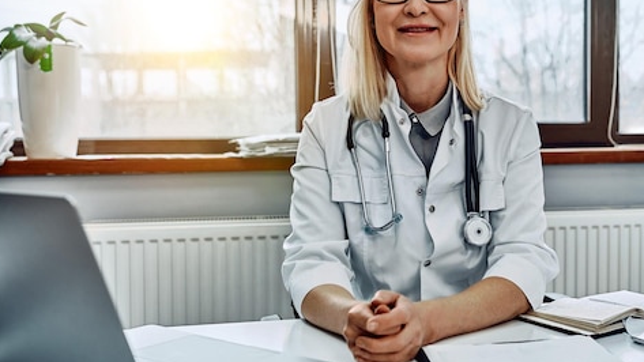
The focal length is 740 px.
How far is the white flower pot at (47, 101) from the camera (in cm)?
182.9
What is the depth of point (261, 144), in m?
1.932
